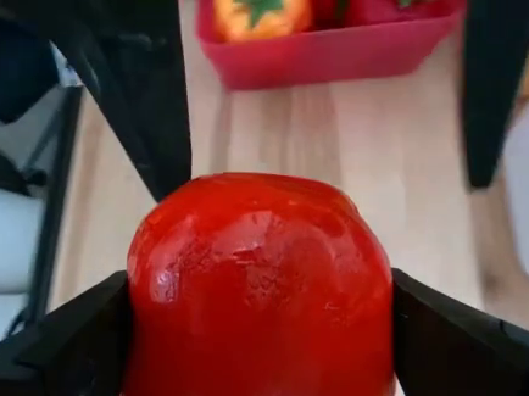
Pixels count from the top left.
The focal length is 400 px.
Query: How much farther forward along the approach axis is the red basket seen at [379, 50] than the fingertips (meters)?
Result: Still 0.221m.
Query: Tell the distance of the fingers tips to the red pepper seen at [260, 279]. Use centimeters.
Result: That's about 2.7cm.
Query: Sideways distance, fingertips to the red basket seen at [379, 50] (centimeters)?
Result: Best guess: 10.8cm right.
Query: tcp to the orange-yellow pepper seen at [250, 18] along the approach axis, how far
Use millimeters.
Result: 232mm along the approach axis.
